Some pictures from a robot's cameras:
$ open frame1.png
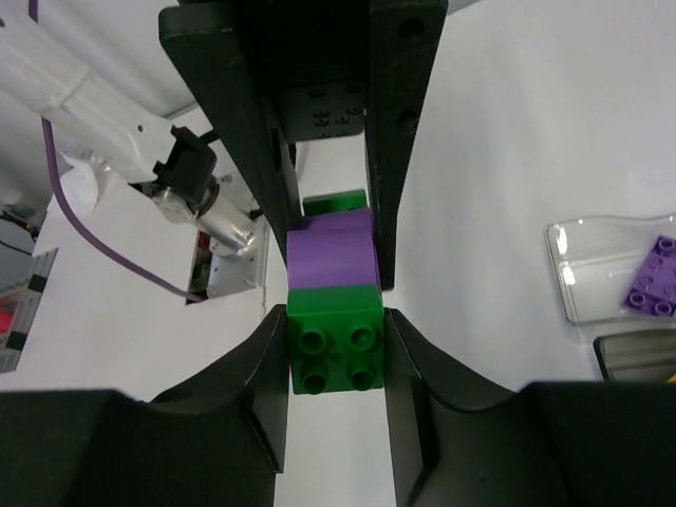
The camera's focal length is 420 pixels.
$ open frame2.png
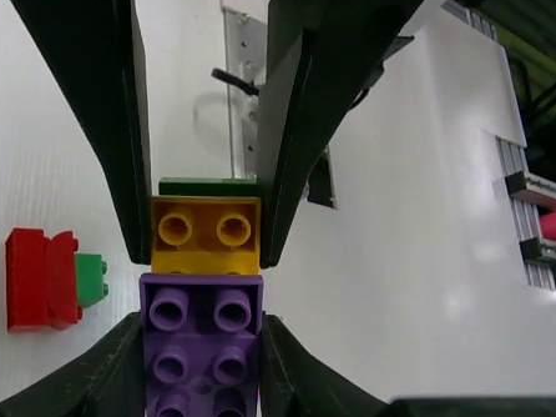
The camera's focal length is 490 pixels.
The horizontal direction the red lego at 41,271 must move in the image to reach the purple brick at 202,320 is right.
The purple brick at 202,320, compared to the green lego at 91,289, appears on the right side in the image.
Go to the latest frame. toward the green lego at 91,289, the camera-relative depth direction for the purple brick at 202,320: farther
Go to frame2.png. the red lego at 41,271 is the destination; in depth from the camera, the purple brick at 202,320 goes farther
